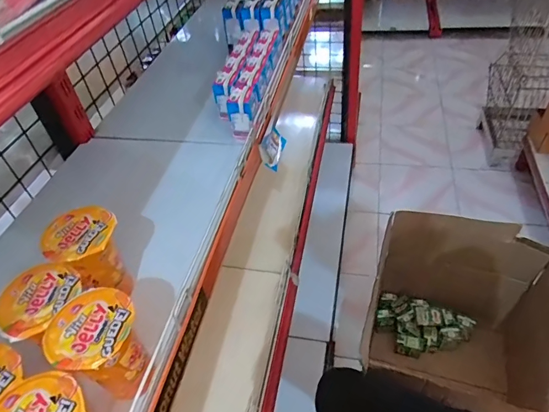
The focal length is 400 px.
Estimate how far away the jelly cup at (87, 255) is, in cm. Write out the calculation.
Opposite edges: (52, 220), (131, 294)
Real size ≈ 11.7 cm
Apparent size = √((131 − 52)² + (294 − 220)²) = 108 px
Depth = focal length × real size ÷ apparent size = 400 × 11.7 ÷ 108 = 43.3 cm
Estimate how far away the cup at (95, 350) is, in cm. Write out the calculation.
Opposite edges: (54, 316), (149, 361)
Real size ≈ 9.3 cm
Apparent size = √((149 − 54)² + (361 − 316)²) = 105 px
Depth = focal length × real size ÷ apparent size = 400 × 9.3 ÷ 105 = 35.4 cm
